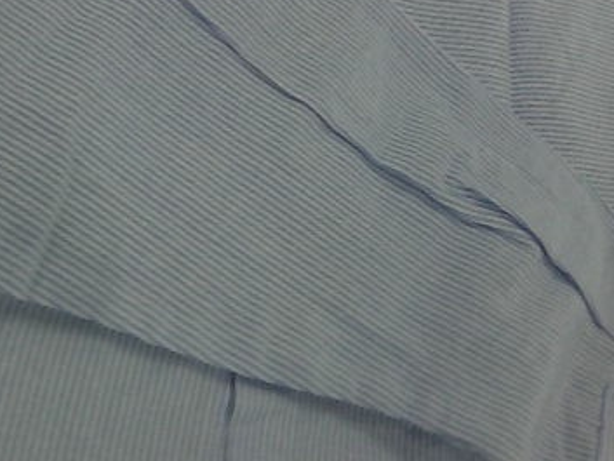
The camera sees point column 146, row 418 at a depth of 0.250 metres.
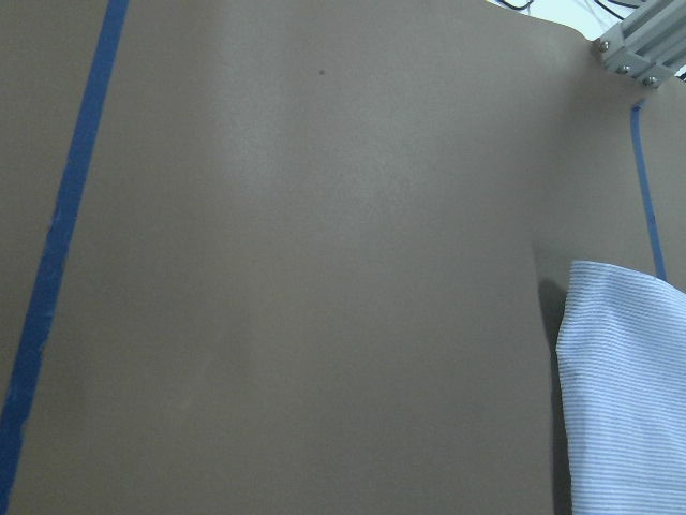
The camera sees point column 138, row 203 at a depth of 0.243 metres.
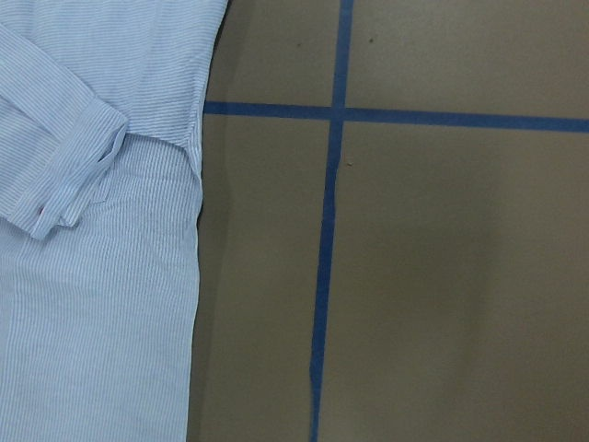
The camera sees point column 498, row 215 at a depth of 0.302 metres.
